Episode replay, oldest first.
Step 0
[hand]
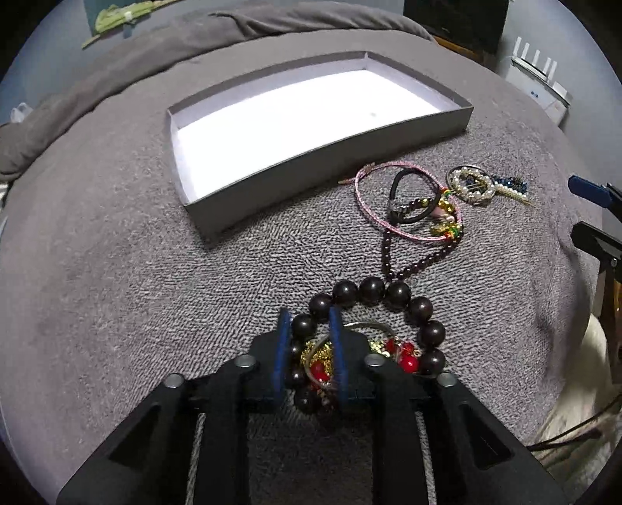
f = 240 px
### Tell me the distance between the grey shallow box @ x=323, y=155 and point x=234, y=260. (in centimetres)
8.6 centimetres

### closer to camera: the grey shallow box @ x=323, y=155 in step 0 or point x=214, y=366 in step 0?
Point x=214, y=366 in step 0 sits closer.

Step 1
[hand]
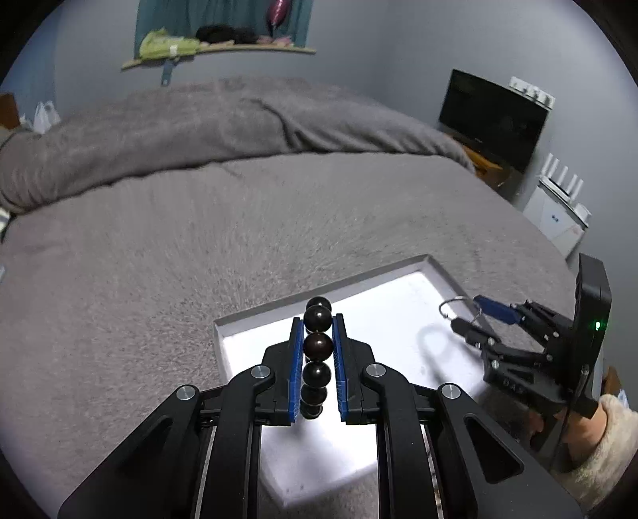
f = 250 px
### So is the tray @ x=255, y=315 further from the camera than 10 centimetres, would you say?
yes

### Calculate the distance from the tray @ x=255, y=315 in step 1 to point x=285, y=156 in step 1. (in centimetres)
Best guess: 45.1 centimetres.

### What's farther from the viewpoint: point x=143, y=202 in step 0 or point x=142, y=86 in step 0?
It's point x=142, y=86 in step 0.

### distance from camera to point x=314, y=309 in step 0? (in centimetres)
Depth: 12.2 centimetres.

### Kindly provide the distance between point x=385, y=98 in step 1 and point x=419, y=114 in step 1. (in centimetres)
approx 47.6 centimetres

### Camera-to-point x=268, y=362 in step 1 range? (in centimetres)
Point x=268, y=362 in step 1 sits about 8.5 centimetres away.

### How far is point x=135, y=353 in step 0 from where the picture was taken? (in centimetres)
Estimated at 11.2 centimetres.

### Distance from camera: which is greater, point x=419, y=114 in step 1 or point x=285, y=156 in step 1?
Point x=419, y=114 in step 1 is the more distant one.

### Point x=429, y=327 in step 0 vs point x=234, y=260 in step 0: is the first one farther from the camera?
no

